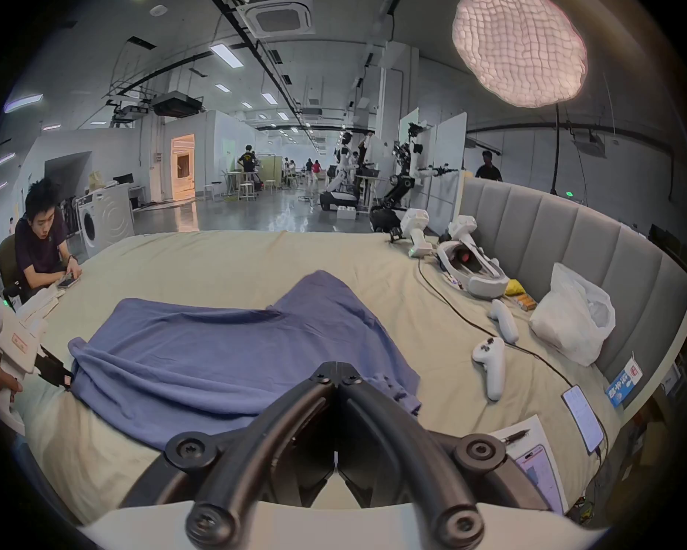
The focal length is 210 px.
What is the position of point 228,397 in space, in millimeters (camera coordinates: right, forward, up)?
(-162, 237, -175)

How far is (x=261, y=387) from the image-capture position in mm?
264

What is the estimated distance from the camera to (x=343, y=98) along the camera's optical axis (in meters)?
5.437

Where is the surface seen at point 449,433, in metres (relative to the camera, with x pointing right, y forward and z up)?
(0.147, 0.212, -0.218)

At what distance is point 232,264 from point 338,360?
0.469m

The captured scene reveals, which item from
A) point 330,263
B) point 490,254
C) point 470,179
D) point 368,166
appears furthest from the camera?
point 368,166

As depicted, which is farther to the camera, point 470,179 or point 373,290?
point 470,179

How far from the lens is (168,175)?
4773mm

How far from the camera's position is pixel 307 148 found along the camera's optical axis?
587.9 centimetres

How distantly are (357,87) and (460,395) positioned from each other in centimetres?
776.4

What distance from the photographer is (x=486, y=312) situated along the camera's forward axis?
47.1 centimetres

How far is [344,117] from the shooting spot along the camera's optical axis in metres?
5.789

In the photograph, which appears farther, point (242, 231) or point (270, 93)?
point (270, 93)

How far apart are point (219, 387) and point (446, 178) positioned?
313.9cm

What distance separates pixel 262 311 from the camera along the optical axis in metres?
0.399

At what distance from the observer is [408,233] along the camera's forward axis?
2.784 feet

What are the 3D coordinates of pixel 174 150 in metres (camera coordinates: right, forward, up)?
(-5.677, 4.675, 4.169)

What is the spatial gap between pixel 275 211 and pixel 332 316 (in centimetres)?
383.0

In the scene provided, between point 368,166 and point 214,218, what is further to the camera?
point 368,166

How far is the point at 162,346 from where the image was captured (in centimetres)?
28.1

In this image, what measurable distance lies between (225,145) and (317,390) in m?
7.760

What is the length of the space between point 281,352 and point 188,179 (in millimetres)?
7952

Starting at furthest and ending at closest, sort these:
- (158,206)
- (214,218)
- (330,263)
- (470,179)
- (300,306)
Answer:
(158,206) > (214,218) > (470,179) > (330,263) > (300,306)
